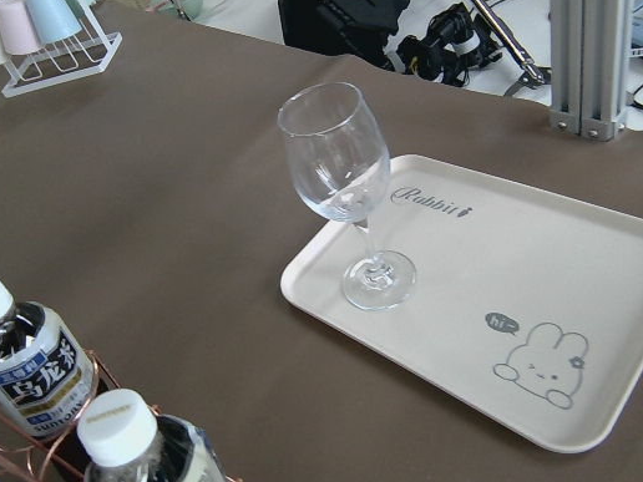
Okay, the spot at pixel (x=557, y=187) versus the spot at pixel (x=476, y=387): which one's closer to the camera? -> the spot at pixel (x=476, y=387)
The spot at pixel (x=261, y=319) and the spot at pixel (x=445, y=364): which of them is farther from the lens? -> the spot at pixel (x=261, y=319)
From this vantage point, how far off is the spot at pixel (x=257, y=95)? -> roughly 84.4 centimetres
